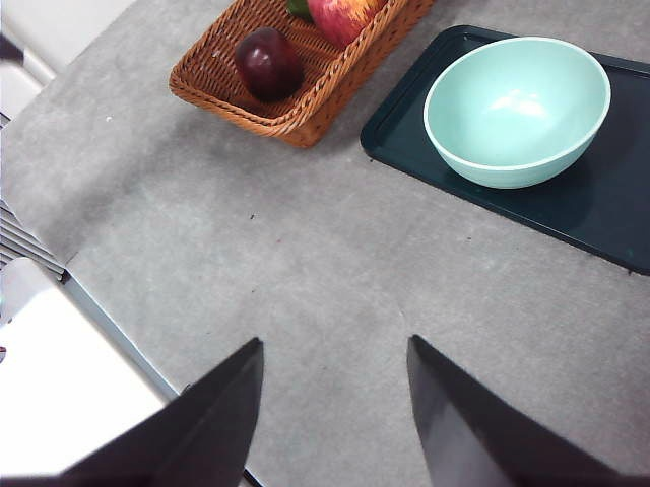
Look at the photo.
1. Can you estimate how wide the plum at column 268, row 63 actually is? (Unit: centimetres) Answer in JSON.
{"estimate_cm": 6.0}
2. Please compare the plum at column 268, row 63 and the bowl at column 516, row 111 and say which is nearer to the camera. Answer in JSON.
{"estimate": "bowl"}
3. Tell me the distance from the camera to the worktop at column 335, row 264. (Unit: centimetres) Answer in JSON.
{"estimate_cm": 37.2}
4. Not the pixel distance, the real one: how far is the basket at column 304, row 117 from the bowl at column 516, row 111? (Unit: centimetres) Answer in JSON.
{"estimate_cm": 17.2}
